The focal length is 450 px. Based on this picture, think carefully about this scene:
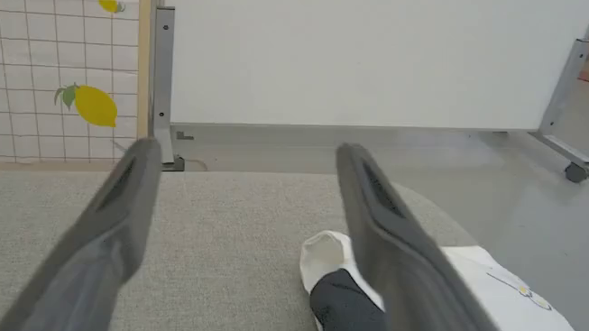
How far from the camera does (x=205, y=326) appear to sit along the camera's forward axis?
27.7 cm

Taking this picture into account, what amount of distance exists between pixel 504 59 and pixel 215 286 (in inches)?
46.04

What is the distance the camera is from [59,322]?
0.06 m

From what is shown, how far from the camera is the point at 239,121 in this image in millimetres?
1118

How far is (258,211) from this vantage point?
1.286 ft

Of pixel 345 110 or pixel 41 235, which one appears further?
pixel 345 110

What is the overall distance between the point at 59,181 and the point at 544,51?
1287 millimetres

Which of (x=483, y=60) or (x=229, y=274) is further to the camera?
(x=483, y=60)

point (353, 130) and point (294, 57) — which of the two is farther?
point (353, 130)

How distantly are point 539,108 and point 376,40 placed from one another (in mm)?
578

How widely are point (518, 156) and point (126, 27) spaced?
3.800 ft

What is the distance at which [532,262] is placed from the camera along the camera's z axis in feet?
3.21

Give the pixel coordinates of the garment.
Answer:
(521, 330)

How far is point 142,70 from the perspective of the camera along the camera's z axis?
2.639 ft

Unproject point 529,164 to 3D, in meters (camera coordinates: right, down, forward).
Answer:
(0.658, -0.008, 1.353)

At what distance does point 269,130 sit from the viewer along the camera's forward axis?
1.17m

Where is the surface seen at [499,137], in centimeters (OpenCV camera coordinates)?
(63.5, -9.3, 147.7)

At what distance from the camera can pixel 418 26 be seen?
1111mm
